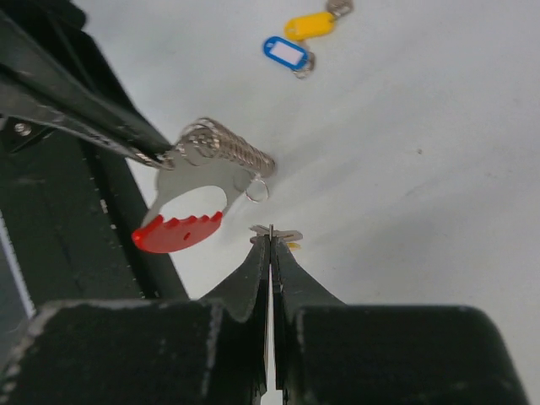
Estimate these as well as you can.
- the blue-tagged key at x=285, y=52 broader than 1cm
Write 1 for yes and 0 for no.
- 1
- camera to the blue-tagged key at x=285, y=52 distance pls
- 31.3cm
